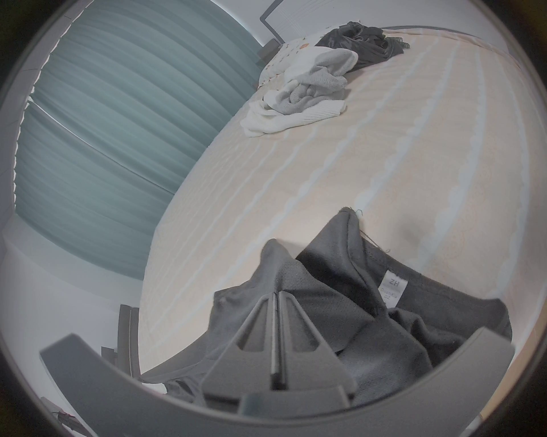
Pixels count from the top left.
Seen from the camera, of the point at <238, 290> and the point at <323, 240> the further one is the point at <238, 290>.
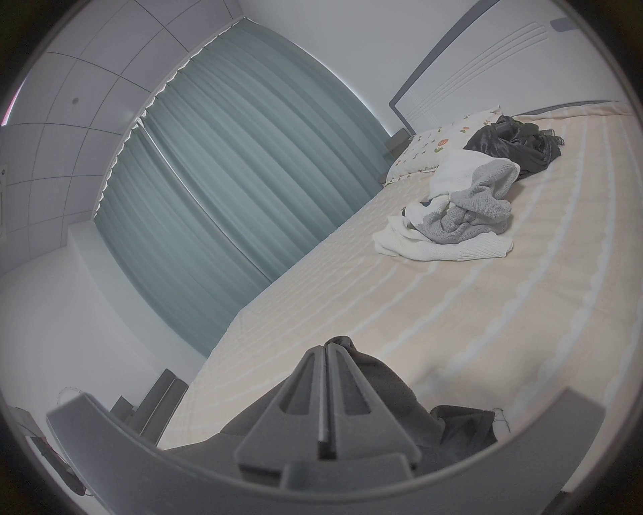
Seen from the camera, of the point at <194, 355> and the point at <428, 217> the further one is the point at <194, 355>.
